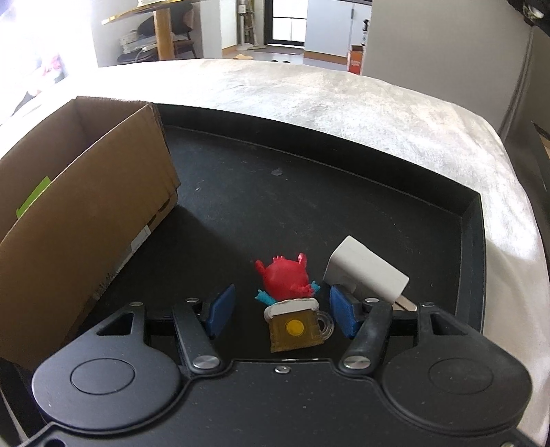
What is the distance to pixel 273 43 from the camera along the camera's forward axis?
8.139 ft

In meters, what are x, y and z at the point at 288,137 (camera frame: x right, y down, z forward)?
(0.005, -0.082, 0.228)

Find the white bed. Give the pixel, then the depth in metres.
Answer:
(343, 100), 0.374 metres

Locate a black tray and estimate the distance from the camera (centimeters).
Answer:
(309, 193), 20.6 centimeters

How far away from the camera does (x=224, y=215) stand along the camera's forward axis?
19.1cm

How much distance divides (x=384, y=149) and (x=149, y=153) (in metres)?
0.25

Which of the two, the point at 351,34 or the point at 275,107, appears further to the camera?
the point at 351,34

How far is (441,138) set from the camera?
0.30 metres

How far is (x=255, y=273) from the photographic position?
6.31 inches

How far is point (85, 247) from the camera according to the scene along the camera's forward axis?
0.11 meters

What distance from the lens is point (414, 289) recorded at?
0.15 meters

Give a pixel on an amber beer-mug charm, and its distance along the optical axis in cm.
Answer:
(295,327), 12.0 cm

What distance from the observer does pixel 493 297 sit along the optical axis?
0.457ft

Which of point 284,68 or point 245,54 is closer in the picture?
point 284,68

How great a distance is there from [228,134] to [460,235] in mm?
245

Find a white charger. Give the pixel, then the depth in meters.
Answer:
(367,272), 0.125 meters

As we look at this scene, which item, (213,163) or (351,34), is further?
(351,34)

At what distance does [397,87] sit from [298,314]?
51.0 centimetres

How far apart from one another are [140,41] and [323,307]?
5.708ft

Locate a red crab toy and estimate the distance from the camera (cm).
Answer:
(285, 275), 13.7 cm

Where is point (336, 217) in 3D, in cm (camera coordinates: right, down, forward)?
(4.1, -0.6, 19.0)

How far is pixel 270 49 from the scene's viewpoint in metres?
2.35
